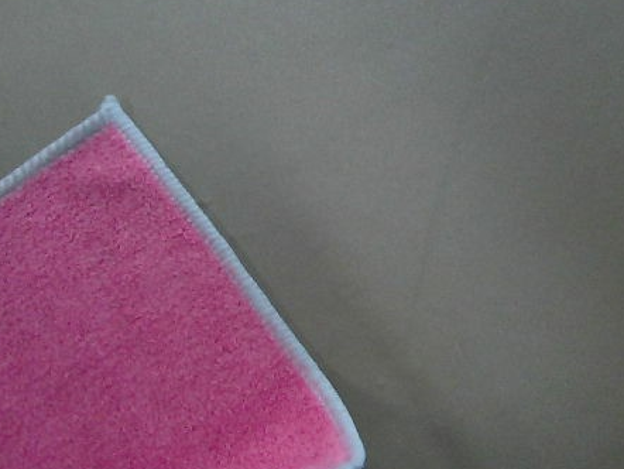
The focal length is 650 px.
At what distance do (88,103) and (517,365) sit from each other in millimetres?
188

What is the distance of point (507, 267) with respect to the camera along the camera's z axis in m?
0.242

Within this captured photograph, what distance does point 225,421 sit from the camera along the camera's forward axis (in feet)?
0.778

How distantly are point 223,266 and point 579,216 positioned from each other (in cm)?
13.2

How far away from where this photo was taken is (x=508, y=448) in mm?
237

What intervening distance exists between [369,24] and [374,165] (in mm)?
55

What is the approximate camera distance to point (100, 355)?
0.239m

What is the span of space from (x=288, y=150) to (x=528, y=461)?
0.141 metres

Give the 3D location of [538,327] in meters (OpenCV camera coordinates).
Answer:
(0.082, 0.033, 0.240)

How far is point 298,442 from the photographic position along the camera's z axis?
0.236 meters

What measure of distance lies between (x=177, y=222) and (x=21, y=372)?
0.079 metres

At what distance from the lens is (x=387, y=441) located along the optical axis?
0.783 feet

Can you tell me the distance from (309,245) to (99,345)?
8.5 centimetres

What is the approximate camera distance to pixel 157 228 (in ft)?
0.799

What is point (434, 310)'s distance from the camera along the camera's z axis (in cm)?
24.1

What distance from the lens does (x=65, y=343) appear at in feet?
0.787

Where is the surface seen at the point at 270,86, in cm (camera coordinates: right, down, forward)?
(-1.6, -5.7, 24.9)

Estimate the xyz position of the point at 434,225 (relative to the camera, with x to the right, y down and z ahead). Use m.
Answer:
(0.045, -0.003, 0.243)
